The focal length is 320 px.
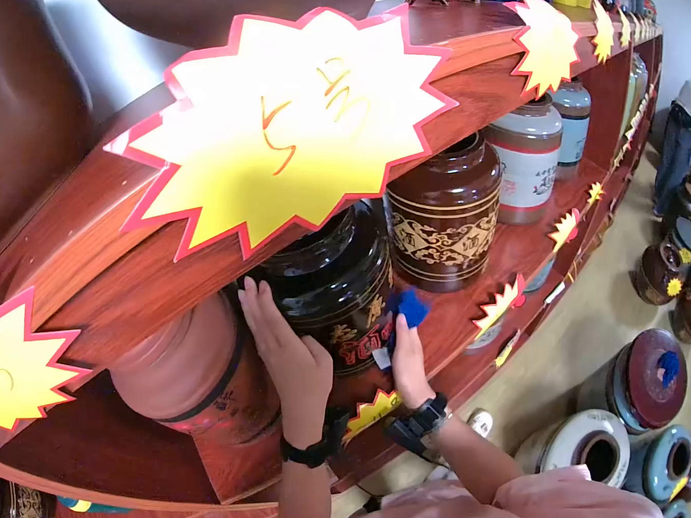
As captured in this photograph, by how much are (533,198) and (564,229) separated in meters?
0.122

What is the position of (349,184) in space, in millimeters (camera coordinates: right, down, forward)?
(2, -35, 147)

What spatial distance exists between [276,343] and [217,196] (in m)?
0.237

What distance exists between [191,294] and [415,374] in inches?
13.19

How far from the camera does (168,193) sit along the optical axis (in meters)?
0.094

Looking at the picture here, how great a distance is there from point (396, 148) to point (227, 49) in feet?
0.297

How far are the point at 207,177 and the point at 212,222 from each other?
2.0 centimetres

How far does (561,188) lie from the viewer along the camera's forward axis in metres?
0.720

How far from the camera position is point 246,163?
0.349ft

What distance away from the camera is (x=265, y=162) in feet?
0.365

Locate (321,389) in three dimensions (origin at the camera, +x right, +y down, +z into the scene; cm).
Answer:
(-2.4, 14.2, 32.2)

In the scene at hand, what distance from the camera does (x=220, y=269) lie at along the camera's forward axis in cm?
13.7

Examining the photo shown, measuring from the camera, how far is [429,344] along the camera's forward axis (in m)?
0.484

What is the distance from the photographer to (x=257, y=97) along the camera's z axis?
0.313 ft

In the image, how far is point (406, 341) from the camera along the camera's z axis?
1.377 feet

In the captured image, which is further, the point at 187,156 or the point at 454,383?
the point at 454,383

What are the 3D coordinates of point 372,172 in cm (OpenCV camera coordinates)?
(1.4, -4.2, 15.0)

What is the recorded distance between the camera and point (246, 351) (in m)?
0.334

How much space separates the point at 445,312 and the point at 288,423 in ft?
1.041
